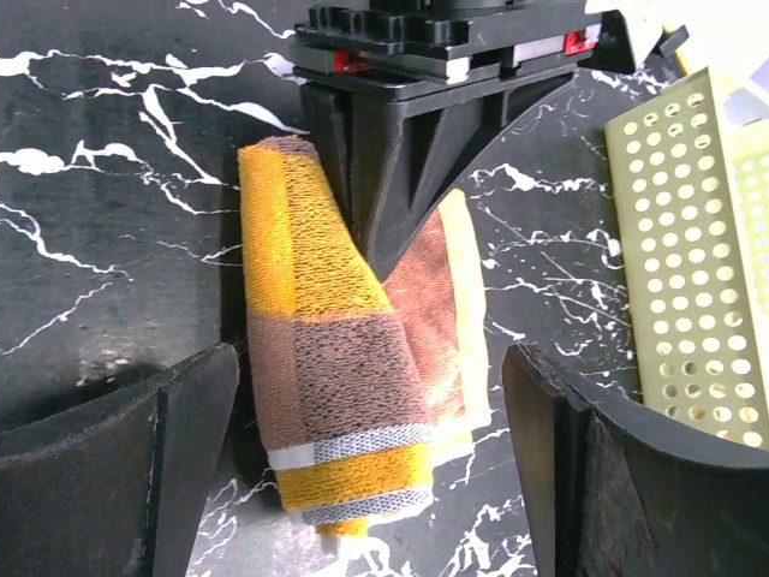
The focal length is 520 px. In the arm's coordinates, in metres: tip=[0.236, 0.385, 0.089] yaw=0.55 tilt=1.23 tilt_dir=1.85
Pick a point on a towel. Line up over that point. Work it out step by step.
Towel: pixel (365, 348)
Spot straight below the gripper: (305, 366)
Offset right in the picture ≈ 0.019 m
Offset up in the picture ≈ 0.007 m
Picture right, in the arm's axes = (cos(yaw), sin(yaw)) = (cos(0.55), sin(0.55)) = (0.853, 0.523)
Picture up, in the arm's axes = (-sin(yaw), cos(yaw)) = (-0.523, 0.853)
Move = offset right * picture right + offset up * picture up = 0.019 * (0.853, 0.523) + 0.007 * (-0.523, 0.853) = (0.013, 0.016) m
Target = tip + move = (0.236, 0.385) + (0.013, 0.016) = (0.249, 0.401) m
Distance to move = sqrt(0.013^2 + 0.016^2) = 0.021 m
Lined up before moving (within 0.02 m)? 0.021 >= 0.02, so no
